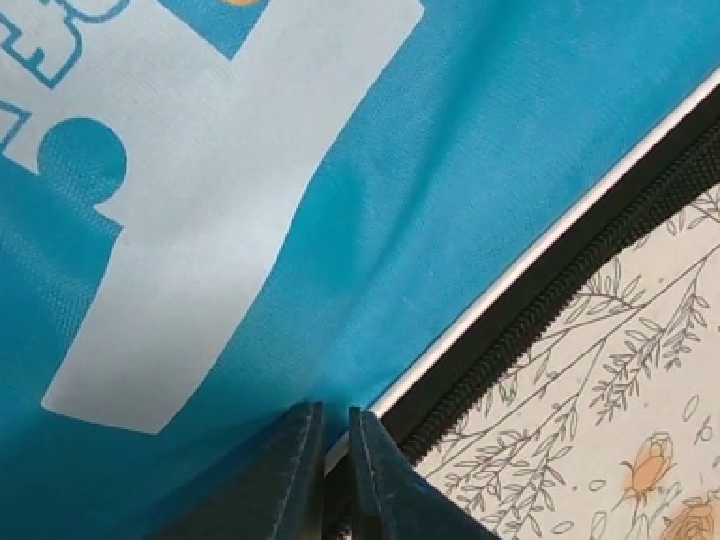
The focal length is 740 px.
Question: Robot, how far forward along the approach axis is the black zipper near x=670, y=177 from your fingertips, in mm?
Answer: Moving straight along its axis, the tool tip reaches the level of the black zipper near x=670, y=177 after 66 mm.

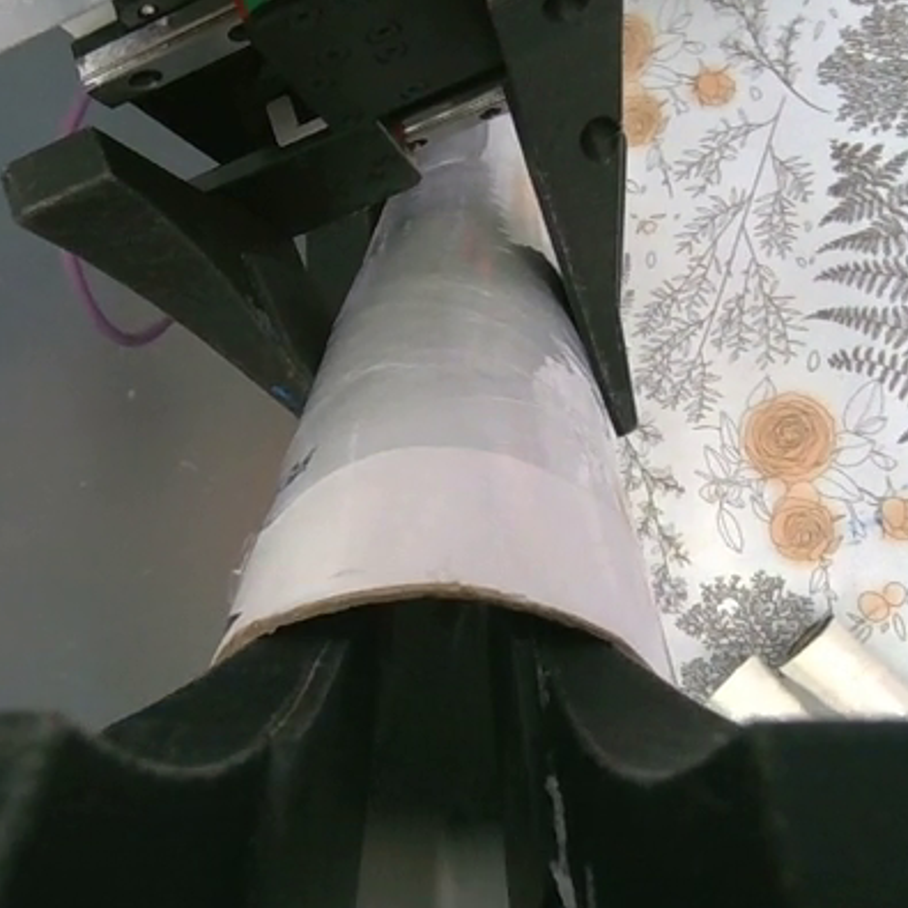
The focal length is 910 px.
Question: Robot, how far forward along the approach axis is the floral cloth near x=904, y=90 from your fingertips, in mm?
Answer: Moving straight along its axis, the tool tip reaches the level of the floral cloth near x=904, y=90 after 300 mm.

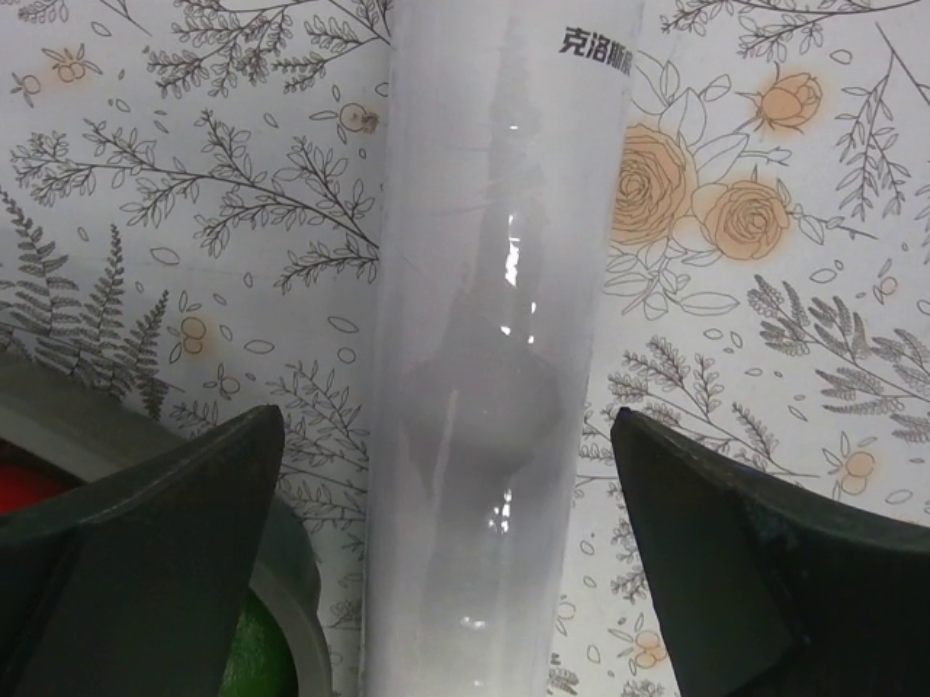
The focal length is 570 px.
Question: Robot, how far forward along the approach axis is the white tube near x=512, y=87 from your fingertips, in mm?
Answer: Moving straight along its axis, the tool tip reaches the level of the white tube near x=512, y=87 after 48 mm.

